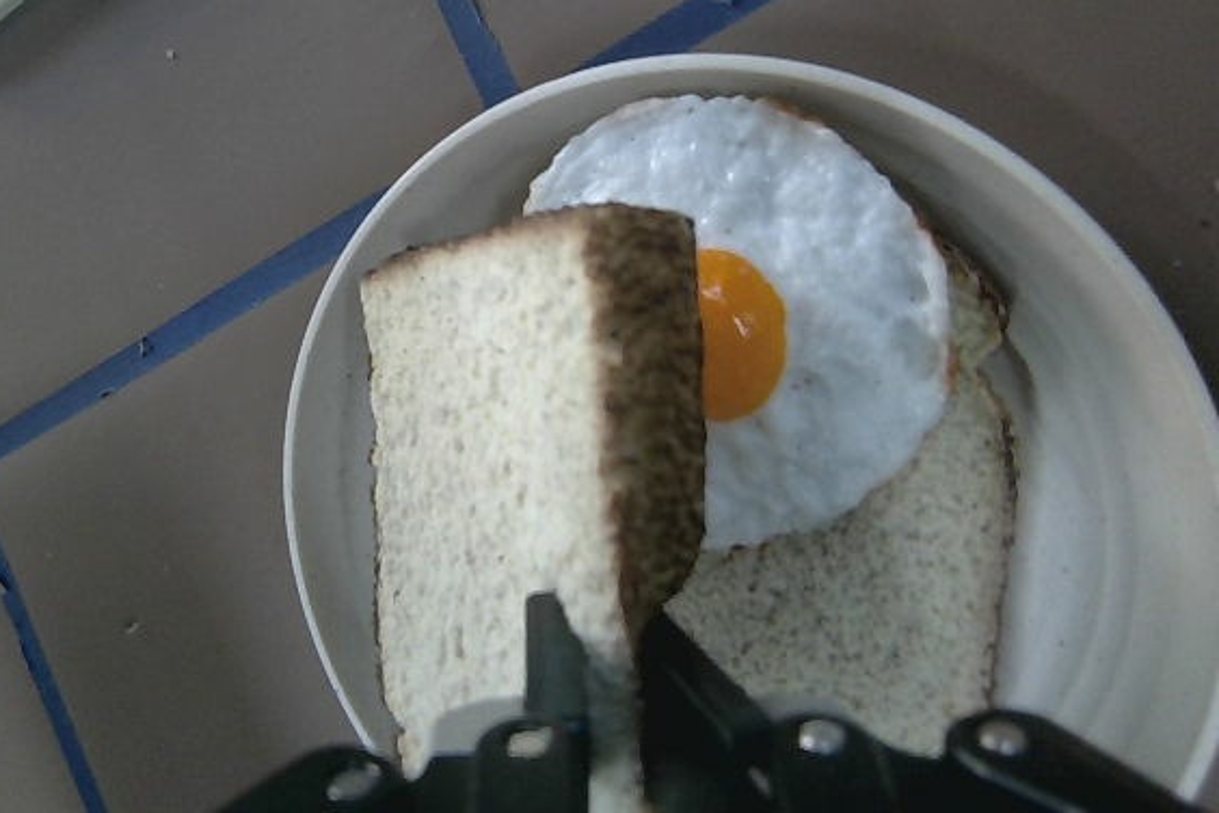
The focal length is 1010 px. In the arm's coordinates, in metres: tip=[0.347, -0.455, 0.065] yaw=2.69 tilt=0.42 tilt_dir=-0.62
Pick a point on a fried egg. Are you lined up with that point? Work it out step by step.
Fried egg: pixel (789, 295)
Going straight down, the gripper lands at: (697, 556)
Offset right in the picture ≈ 0.021 m
Offset up in the picture ≈ 0.055 m
Picture right, in the arm's axes = (cos(yaw), sin(yaw)) = (cos(2.69), sin(2.69)) = (-0.900, 0.436)
Picture up, in the arm's axes = (-sin(yaw), cos(yaw)) = (-0.436, -0.900)
Move = offset right × picture right + offset up × picture up = 0.021 × (-0.900, 0.436) + 0.055 × (-0.436, -0.900) = (-0.043, -0.040) m
New position = tip + move = (0.347, -0.455) + (-0.043, -0.040) = (0.304, -0.495) m
Distance to move = √((-0.043)² + (-0.040)²) = 0.059 m
Lined up (within 0.02 m)? 0.059 ≥ 0.02, so no
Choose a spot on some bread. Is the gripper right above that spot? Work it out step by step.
Bread: pixel (508, 513)
Going straight down, the gripper lands at: (697, 556)
Offset right in the picture ≈ -0.013 m
Offset up in the picture ≈ 0.024 m
Picture right, in the arm's axes = (cos(yaw), sin(yaw)) = (cos(2.69), sin(2.69)) = (-0.900, 0.436)
Picture up, in the arm's axes = (-sin(yaw), cos(yaw)) = (-0.436, -0.900)
Move = offset right × picture right + offset up × picture up = -0.013 × (-0.900, 0.436) + 0.024 × (-0.436, -0.900) = (0.001, -0.027) m
New position = tip + move = (0.347, -0.455) + (0.001, -0.027) = (0.348, -0.482) m
Distance to move = √(0.001² + (-0.027)²) = 0.027 m
Lined up (within 0.02 m)? 0.027 ≥ 0.02, so no
